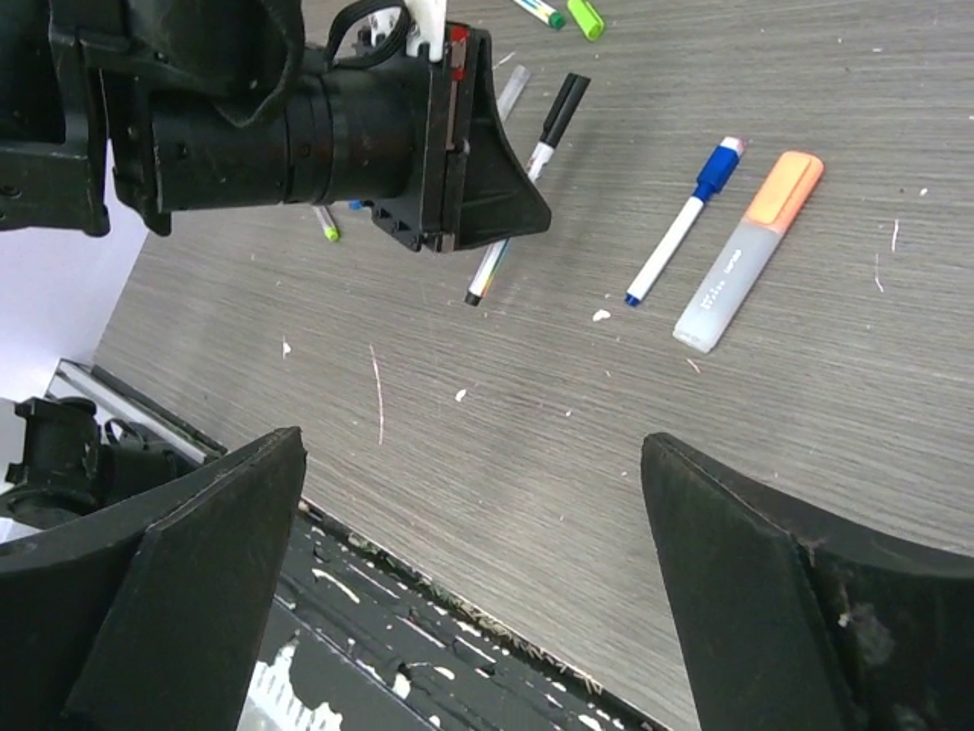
Query: If the goal is to get the orange-ended pen @ <793, 178> nearer the photo's vertical midline, should I tap its right or left side?
A) right
B) left
Result: A) right
Query: Measuring the gap starting at the gripper and ending at the orange-ended pen @ <793, 178>, which direction would the ruler point, from the camera's view, right or left?
A) right
B) left
Result: A) right
Query: In a selfie-style mirrored version of this photo, is the blue pen @ <725, 159> on the right side?
A) yes
B) no
Result: B) no
